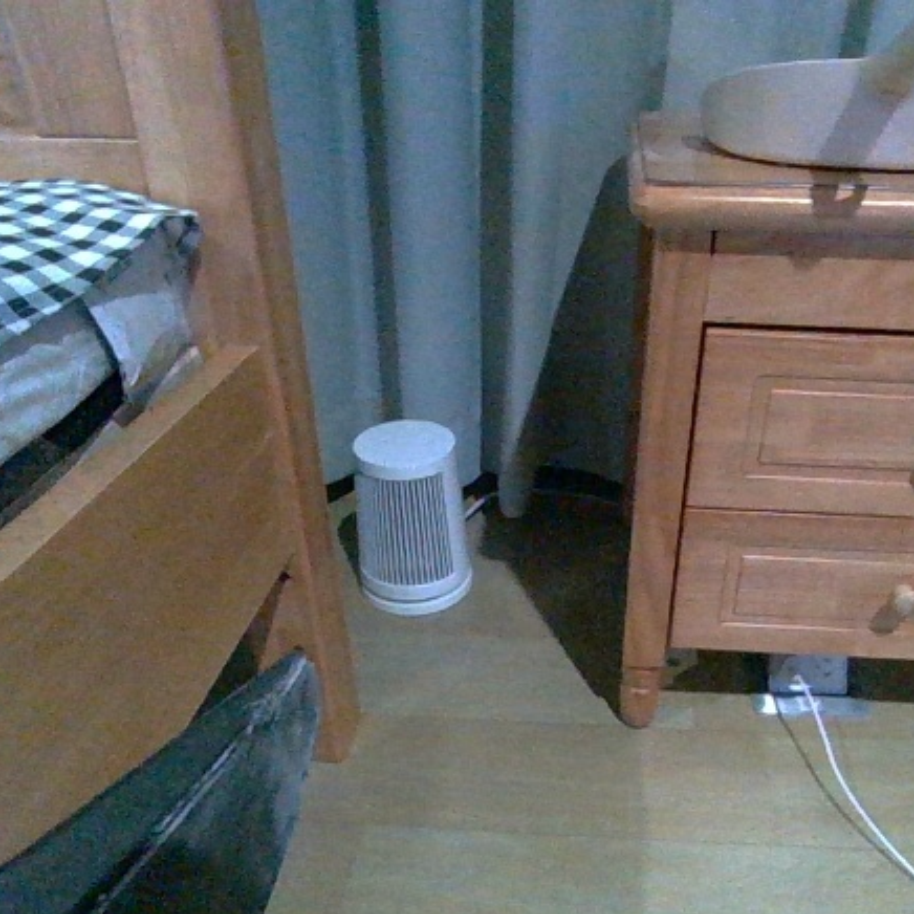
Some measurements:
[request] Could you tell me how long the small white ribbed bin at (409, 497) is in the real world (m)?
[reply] 0.213
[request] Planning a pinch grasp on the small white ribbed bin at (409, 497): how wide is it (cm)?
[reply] 11.2
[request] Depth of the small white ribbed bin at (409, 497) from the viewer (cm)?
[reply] 86.5
